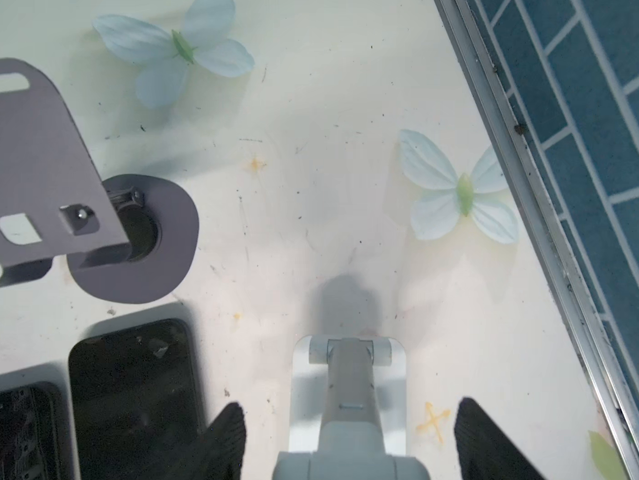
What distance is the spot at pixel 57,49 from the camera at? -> 24.8 cm.
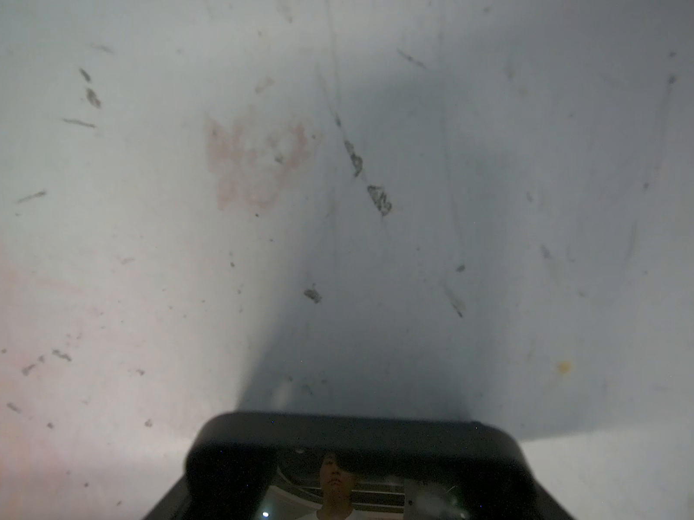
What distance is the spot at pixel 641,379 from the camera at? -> 9.1 cm.
